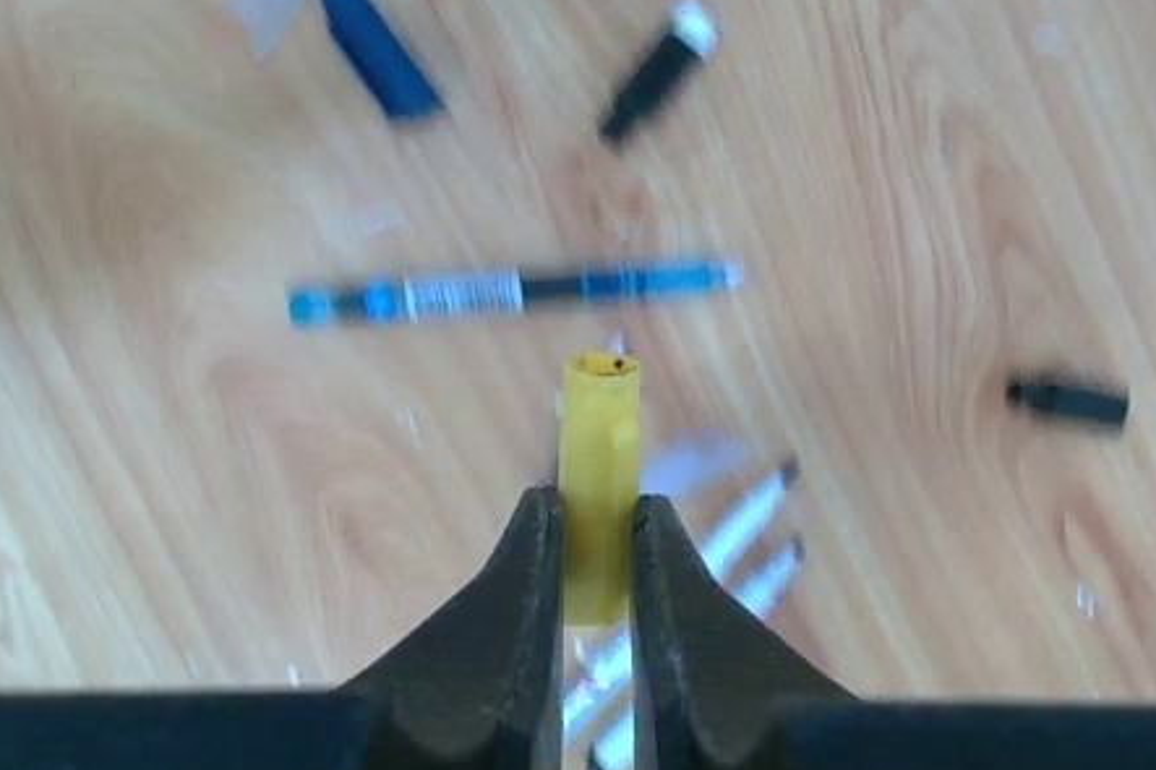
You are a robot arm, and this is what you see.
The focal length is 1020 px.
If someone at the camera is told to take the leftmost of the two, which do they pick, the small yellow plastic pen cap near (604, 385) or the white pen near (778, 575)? the small yellow plastic pen cap
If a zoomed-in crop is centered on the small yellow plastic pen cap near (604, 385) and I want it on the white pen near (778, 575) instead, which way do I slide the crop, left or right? right
